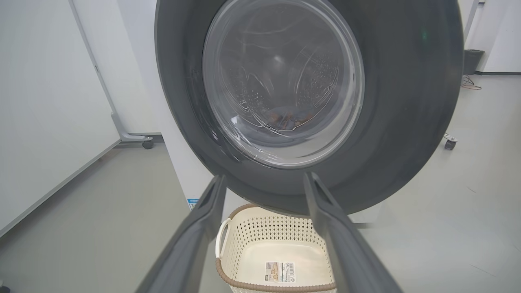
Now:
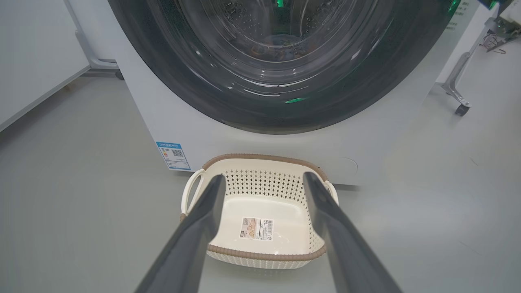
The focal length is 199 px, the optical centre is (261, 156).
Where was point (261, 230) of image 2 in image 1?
[284, 272]
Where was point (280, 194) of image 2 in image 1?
[297, 237]
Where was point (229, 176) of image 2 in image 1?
[251, 224]
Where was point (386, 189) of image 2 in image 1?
[394, 224]
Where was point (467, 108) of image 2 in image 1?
[454, 142]
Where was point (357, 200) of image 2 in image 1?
[370, 236]
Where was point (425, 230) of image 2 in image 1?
[439, 259]
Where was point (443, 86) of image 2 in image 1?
hidden
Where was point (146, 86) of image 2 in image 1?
[183, 154]
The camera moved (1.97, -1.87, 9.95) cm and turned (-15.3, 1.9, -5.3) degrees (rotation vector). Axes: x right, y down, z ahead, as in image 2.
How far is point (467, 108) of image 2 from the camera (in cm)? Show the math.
Match in image 1: (454, 142)
Lens distortion: too large to triangulate
Depth by eye ≈ 88.2 cm
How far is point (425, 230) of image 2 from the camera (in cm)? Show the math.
Match in image 1: (439, 259)
Lens distortion: too large to triangulate
Depth by eye ≈ 51.4 cm
